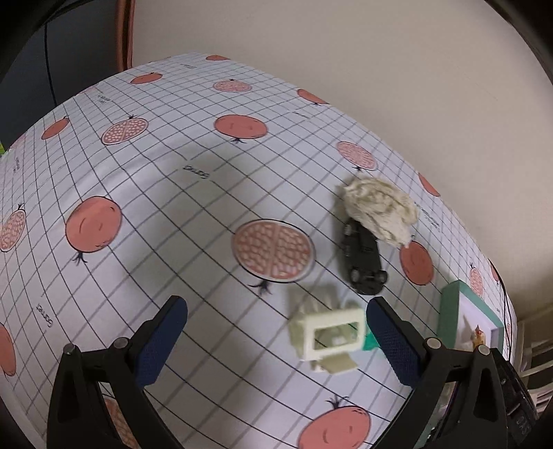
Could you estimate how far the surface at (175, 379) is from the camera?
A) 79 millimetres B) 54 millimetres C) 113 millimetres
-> C) 113 millimetres
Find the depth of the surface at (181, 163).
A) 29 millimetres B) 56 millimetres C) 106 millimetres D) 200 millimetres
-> D) 200 millimetres
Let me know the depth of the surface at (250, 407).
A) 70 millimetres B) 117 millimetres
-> B) 117 millimetres
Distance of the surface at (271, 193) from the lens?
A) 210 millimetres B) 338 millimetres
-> A) 210 millimetres
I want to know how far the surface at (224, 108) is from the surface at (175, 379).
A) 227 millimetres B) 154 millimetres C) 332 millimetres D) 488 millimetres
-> C) 332 millimetres
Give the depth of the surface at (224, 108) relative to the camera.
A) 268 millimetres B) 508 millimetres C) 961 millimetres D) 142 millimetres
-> A) 268 millimetres
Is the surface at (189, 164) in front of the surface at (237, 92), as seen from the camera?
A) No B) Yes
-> B) Yes
